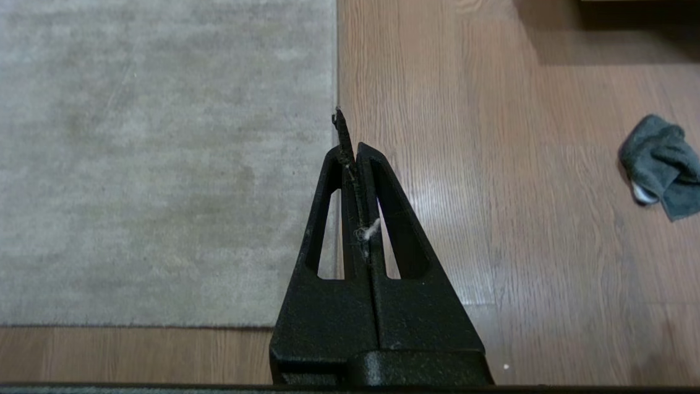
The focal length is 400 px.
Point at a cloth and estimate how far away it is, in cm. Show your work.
Pixel: (663, 165)
Edge pixels: (636, 125), (689, 216)
Span in pixels = sqrt((689 - 636)^2 + (216 - 125)^2) = 105 px
Real span: about 18.6 cm
Distance from the camera = focal length * real span / span in pixels = 400 * 18.6 / 105 = 70.9 cm
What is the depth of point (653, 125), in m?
0.761
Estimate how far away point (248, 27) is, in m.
0.875
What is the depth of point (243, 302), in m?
0.675
